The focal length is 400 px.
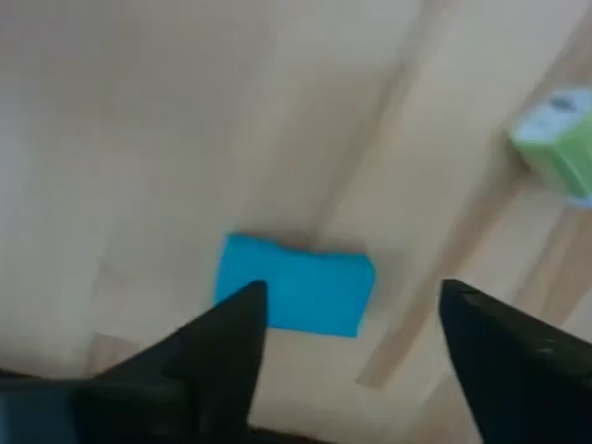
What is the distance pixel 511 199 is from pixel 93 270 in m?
0.18

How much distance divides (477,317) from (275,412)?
16.2 centimetres

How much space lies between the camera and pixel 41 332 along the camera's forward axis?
7.29 inches

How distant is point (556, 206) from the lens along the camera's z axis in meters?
0.17

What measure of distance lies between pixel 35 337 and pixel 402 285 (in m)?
0.17

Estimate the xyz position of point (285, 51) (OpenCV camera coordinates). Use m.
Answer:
(-0.004, -0.060, 0.142)

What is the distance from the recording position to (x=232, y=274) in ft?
0.54

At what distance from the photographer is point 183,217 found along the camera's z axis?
16.6cm

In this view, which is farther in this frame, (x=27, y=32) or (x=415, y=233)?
(x=415, y=233)

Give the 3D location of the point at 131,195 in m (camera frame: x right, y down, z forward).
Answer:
(-0.065, -0.010, 0.161)

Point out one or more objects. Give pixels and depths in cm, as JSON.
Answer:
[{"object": "teal block", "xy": [295, 285], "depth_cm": 16.4}, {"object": "green-and-white block", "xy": [576, 143], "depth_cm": 13.5}]

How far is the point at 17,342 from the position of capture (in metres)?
0.19

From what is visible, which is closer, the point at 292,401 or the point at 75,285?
the point at 75,285

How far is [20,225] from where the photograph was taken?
0.539ft

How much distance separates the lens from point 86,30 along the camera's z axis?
5.41 inches

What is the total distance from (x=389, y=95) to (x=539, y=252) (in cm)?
10.6

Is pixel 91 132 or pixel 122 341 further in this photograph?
pixel 122 341

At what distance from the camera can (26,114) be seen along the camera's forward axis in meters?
0.15
